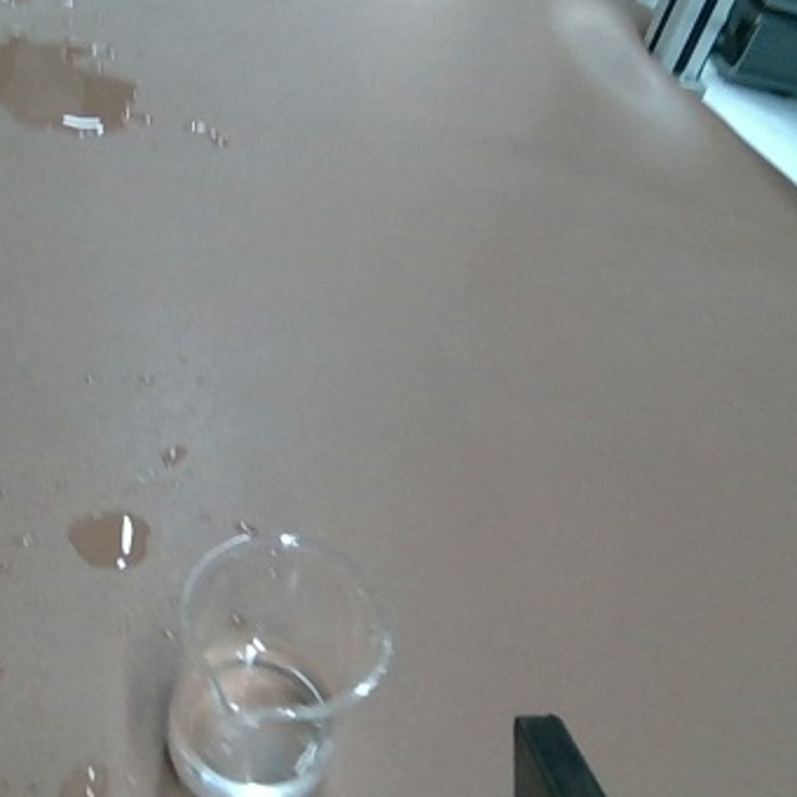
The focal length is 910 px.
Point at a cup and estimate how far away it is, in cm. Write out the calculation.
Location: (287, 641)
Edges: (181, 666), (374, 687)
Apparent size = sqrt((374 - 181)^2 + (687 - 666)^2) = 194 px
True size: about 5.7 cm
Distance = focal length * true size / apparent size = 910 * 5.7 / 194 = 26.7 cm
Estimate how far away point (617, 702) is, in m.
0.28
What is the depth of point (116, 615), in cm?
27.0
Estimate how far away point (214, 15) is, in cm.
64.0
